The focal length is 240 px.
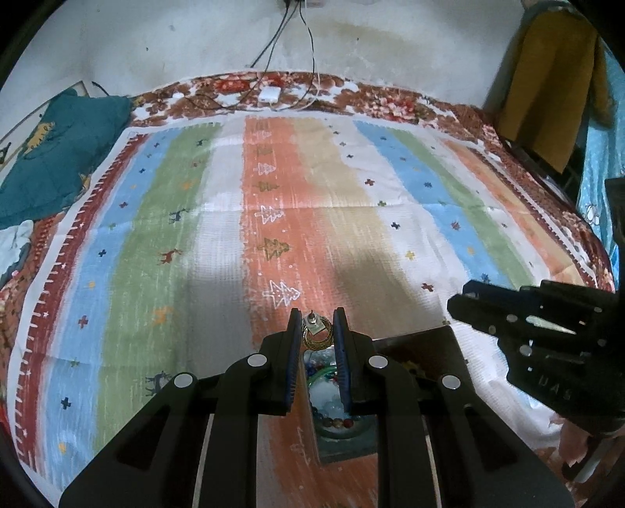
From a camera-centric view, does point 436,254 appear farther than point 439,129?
No

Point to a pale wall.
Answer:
(391, 39)

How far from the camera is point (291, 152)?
0.48 m

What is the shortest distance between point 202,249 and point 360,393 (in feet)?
0.92

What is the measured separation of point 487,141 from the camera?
0.83 meters

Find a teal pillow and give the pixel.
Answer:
(59,164)

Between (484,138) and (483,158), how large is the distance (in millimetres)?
214

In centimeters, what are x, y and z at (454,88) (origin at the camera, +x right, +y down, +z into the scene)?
(72.3, -89.2, 86.7)

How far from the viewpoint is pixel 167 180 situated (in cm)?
37.3

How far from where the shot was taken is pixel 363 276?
30.1 centimetres

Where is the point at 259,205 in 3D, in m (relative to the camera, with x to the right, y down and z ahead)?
(-0.087, -0.082, 0.358)

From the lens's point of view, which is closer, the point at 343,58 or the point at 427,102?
the point at 343,58

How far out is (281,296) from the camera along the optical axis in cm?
26.7

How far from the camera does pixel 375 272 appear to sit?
308 millimetres

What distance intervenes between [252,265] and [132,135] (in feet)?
2.09

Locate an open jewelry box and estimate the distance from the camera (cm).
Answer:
(340,430), 17.1 cm

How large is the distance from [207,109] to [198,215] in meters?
0.54

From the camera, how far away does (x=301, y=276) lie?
0.29m

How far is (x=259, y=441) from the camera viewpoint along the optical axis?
0.16m

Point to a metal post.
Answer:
[312, 319]
